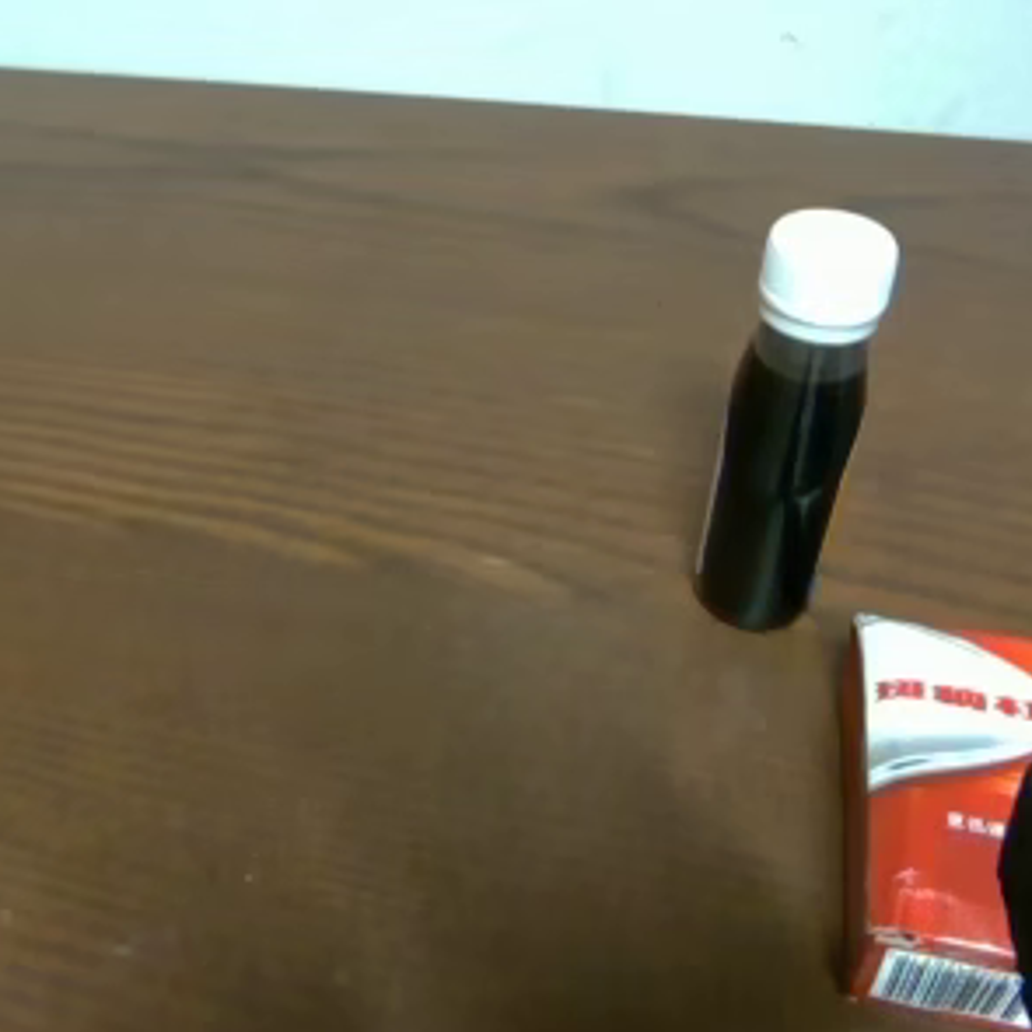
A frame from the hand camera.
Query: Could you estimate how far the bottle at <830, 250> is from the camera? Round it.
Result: Estimated at 25 centimetres.
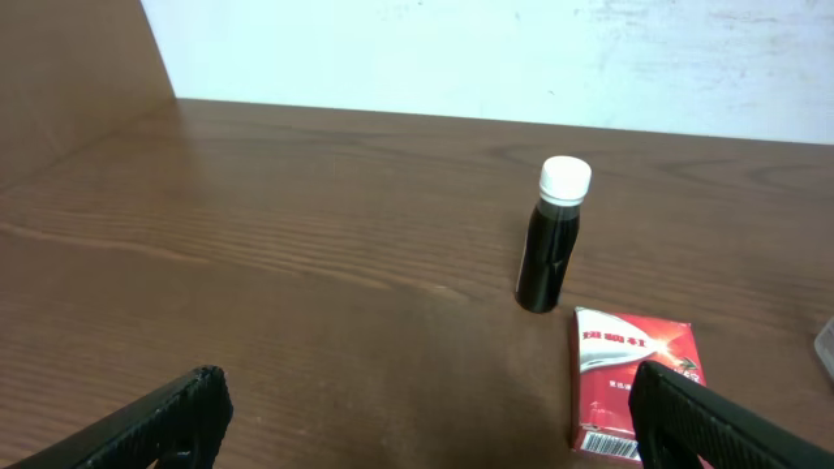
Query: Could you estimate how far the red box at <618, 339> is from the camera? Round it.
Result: Estimated at 26 centimetres.
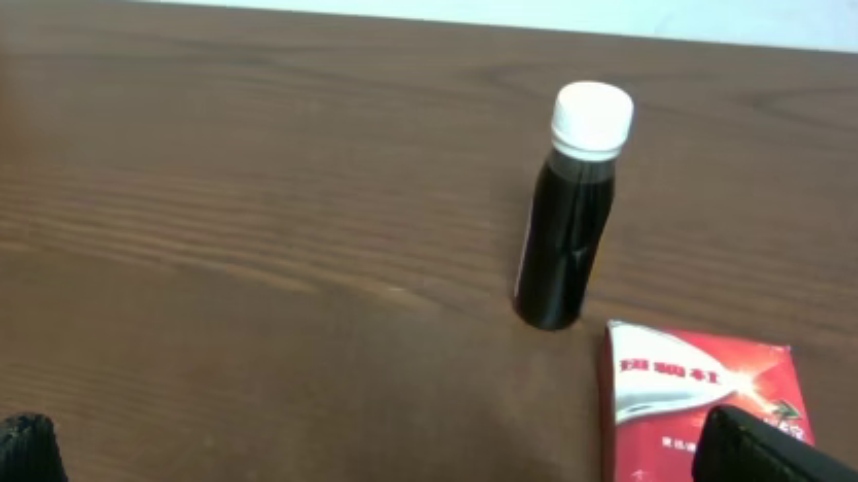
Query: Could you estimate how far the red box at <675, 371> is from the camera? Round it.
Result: Estimated at 26 centimetres.
